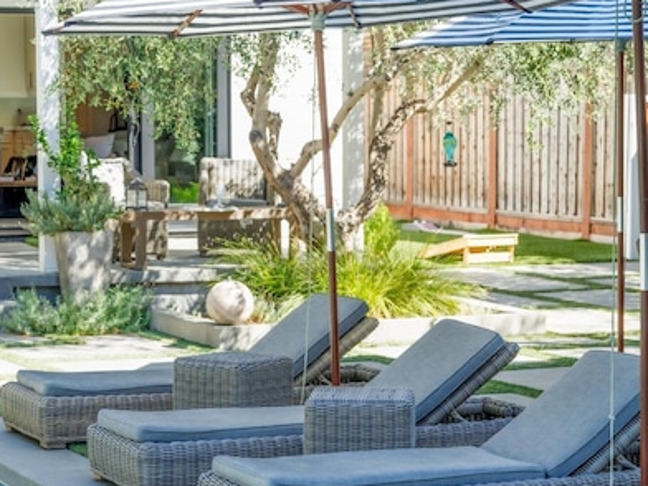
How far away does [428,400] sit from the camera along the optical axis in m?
7.28

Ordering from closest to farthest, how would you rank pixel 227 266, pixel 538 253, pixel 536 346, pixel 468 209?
pixel 536 346 < pixel 227 266 < pixel 538 253 < pixel 468 209

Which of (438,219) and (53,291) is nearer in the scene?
(53,291)

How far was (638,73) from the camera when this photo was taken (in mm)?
6013

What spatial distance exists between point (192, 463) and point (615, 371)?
173cm

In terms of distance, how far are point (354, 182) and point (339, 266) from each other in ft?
15.4

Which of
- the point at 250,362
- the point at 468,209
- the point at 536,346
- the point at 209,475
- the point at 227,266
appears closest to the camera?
the point at 209,475

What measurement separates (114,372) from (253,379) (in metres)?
1.17

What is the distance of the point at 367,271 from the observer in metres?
12.6

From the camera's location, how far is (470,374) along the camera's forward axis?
732 cm

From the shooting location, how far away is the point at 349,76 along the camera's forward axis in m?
16.7

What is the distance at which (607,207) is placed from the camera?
1984 cm

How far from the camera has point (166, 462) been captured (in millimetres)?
6832

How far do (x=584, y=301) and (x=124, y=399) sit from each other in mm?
6953

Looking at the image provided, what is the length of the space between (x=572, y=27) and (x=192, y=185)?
1089cm

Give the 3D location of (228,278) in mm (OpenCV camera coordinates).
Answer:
(-732, 274, 13150)

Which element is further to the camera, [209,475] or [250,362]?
[250,362]

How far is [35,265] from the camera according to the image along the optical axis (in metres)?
14.2

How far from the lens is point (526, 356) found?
11.3 metres

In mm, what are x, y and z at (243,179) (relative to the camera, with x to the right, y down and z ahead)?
(-817, -648, 17419)

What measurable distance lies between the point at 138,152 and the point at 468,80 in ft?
25.0

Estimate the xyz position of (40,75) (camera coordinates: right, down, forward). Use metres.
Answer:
(-2.21, -1.31, 13.40)

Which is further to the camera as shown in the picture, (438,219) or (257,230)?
(438,219)
